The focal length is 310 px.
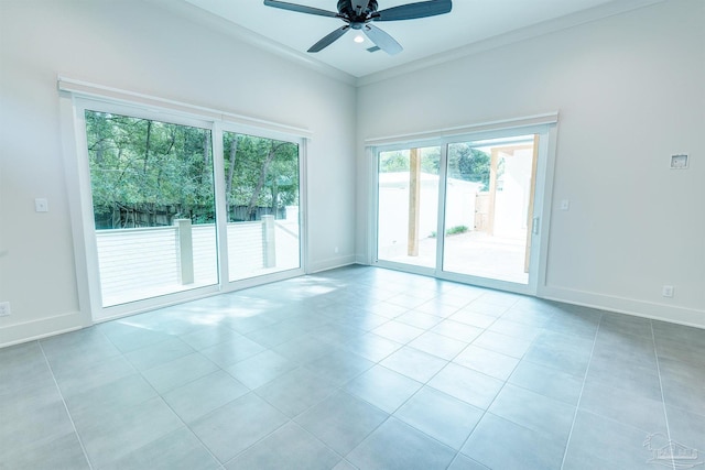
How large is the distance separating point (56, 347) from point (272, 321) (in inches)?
70.0

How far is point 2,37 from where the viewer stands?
248cm

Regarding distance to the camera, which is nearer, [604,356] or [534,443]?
[534,443]

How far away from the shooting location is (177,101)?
135 inches

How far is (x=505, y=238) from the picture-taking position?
451 centimetres

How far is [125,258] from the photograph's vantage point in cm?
333

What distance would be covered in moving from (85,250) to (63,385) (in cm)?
140

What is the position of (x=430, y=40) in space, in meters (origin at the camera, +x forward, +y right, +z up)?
(4.07, 1.02, 2.56)

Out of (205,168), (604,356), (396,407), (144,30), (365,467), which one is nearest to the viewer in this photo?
(365,467)

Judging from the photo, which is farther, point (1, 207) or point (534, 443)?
point (1, 207)

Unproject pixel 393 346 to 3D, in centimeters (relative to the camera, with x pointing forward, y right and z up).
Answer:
(270, 36, -97)

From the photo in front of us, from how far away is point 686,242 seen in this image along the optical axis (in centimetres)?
311

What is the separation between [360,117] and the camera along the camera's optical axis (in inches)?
222

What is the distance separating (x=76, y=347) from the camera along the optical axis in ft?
8.66

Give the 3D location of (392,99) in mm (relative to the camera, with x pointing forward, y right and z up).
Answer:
(5160, 668, 2252)

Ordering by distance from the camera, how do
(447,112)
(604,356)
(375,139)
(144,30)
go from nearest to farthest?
(604,356), (144,30), (447,112), (375,139)

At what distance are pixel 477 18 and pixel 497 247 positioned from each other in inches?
116

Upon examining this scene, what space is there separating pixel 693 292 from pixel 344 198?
4567mm

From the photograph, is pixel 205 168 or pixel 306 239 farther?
pixel 306 239

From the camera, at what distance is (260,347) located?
2.66 m

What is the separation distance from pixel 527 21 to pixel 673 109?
1.79m

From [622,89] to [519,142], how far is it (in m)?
1.10

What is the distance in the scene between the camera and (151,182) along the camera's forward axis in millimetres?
3445
